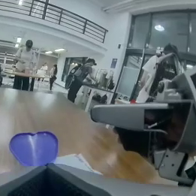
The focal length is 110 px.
Point (40, 7) appears at a camera distance of 3.62 m.
The estimated depth of point (27, 107) from the camera is 0.45 m.
Point (101, 73) lies at roughly 6.22 m from the camera.
Measured from the camera, the farther of point (25, 27) and point (107, 44) is point (107, 44).
The real-world distance between point (127, 67) and point (25, 27) is approximately 4.63 m.
